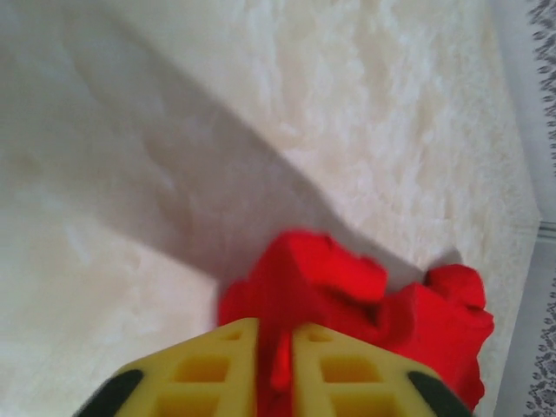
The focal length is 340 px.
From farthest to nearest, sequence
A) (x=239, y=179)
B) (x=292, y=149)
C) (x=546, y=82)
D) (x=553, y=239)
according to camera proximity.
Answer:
(x=553, y=239), (x=546, y=82), (x=292, y=149), (x=239, y=179)

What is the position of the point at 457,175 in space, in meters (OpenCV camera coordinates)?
(0.220, -0.043, 0.404)

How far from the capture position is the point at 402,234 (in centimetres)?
32.5

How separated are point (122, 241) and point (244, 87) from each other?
0.333 feet

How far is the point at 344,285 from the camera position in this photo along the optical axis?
23.6 centimetres

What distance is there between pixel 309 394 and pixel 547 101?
641 millimetres

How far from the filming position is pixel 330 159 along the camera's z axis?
0.789ft

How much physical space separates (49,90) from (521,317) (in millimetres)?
949

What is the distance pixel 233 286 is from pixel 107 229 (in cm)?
7.6

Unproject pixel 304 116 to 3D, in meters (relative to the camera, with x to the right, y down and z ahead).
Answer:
(0.021, -0.060, 0.219)

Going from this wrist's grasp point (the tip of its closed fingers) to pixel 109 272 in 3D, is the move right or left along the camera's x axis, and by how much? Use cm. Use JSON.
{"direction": "left", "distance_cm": 7.1}

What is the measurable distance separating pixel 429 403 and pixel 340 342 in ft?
0.077

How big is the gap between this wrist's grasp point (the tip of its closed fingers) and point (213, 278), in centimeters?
9.6

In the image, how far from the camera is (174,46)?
156 mm

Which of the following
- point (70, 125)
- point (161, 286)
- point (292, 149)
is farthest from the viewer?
point (292, 149)

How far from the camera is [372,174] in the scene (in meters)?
0.278

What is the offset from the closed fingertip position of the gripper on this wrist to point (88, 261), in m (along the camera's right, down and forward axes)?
(-0.077, -0.014, 0.047)

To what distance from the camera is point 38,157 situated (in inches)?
4.96

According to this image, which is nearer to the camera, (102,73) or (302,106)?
(102,73)

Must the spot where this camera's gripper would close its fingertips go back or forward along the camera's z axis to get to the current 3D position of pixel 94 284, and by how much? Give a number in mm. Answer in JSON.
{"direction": "forward", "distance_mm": 50}

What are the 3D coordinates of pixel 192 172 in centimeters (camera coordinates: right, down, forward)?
(-4.0, -1.9, 17.0)

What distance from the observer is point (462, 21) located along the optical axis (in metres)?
0.367

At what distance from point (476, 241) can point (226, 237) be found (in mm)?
428

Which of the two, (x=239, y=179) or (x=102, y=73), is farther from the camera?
(x=239, y=179)

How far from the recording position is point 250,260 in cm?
20.1

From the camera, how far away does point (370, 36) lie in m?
0.257

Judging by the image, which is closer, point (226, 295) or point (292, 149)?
point (226, 295)
